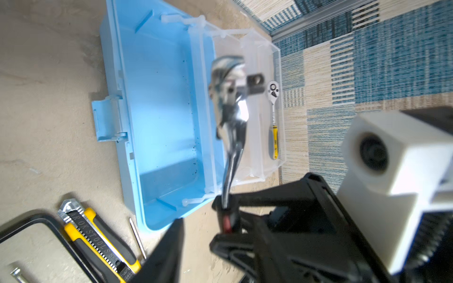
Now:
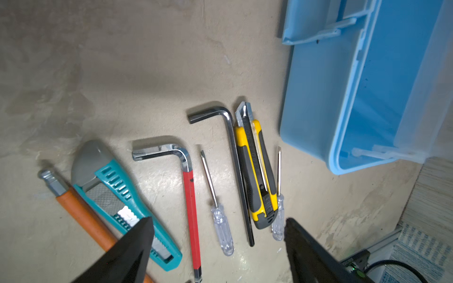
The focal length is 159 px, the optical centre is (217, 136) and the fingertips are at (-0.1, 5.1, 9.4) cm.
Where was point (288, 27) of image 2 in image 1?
[99, 129]
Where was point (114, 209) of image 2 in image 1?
out of view
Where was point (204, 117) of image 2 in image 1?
[12, 234]
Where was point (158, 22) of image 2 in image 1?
out of view
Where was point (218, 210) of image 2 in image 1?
out of view
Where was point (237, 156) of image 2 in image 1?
[73, 250]
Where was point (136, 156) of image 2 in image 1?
out of view
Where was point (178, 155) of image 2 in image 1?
out of view
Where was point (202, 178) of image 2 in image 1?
out of view
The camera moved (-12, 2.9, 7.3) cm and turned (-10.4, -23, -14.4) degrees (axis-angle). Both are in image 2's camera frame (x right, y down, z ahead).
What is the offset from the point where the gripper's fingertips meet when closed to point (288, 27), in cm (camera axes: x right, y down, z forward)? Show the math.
Same point in image 1: (99, 129)
Lens distortion: small
With the camera's turn undone = (99, 129) rotated by (10.4, 23, 14.4) degrees = (184, 85)
Shift in x = 184 - 288 = -104 px
Pixels from centre = 184 - 217 = -33 px
Depth = (focal length * move right - pixels from centre * move ahead) / shift = (159 * (-12) - (-33) * 7.3) / (-104) = (-1908 - (-240.9)) / (-104) = -1667.1 / (-104) = 16.0 cm
Right of the camera ≈ 7.3 cm
Down from the camera ≈ -10.3 cm
Offset = (right, down, depth) - fingertips = (7.3, -10.3, 16.0) - (-0.1, 5.1, 9.4) = (7.4, -15.4, 6.6) cm
Between the fingers? no
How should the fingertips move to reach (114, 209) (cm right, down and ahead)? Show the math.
Same point in image 1: out of view, so can't triangulate
Depth ≈ 13.5 cm
Right of the camera ≈ -8.7 cm
Down from the camera ≈ 5.8 cm
Offset = (right, down, depth) - fingertips = (-8.7, 5.8, 13.5) - (-0.1, 5.1, 9.4) = (-8.6, 0.7, 4.1) cm
Between the fingers? no
